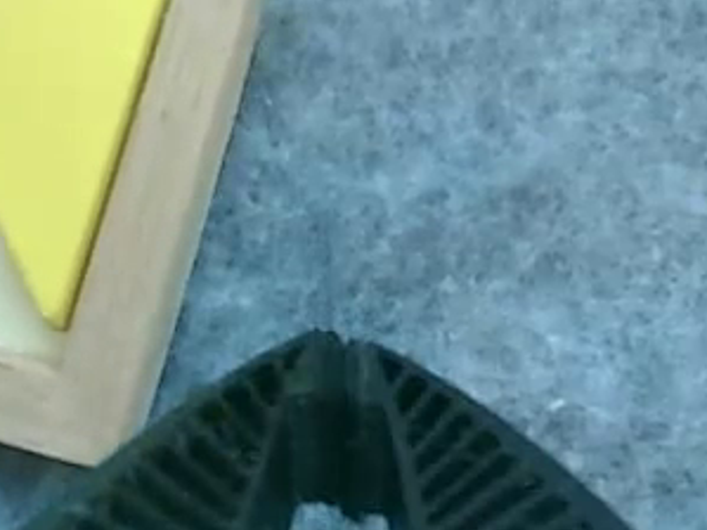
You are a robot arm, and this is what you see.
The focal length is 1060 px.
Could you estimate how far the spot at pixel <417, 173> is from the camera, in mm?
I'd estimate 137 millimetres.
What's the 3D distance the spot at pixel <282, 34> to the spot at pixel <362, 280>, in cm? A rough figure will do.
Around 3 centimetres.
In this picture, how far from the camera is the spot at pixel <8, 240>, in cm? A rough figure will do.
It's roughly 13 centimetres from the lens.
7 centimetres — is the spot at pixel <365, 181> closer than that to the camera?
no
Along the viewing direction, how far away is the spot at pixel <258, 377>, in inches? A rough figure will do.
It's roughly 5 inches from the lens.
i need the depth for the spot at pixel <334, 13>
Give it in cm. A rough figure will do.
14 centimetres.
